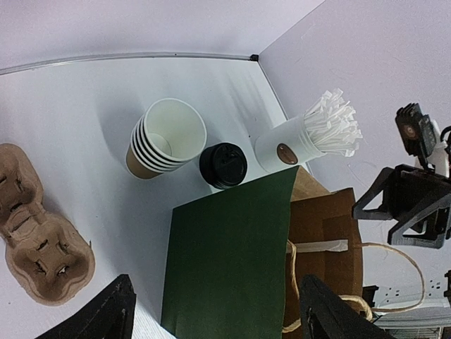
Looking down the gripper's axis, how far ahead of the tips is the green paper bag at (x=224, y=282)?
About 86 millimetres

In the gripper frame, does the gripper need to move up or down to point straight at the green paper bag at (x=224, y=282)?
Down

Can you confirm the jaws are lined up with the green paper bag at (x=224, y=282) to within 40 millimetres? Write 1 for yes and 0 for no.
0

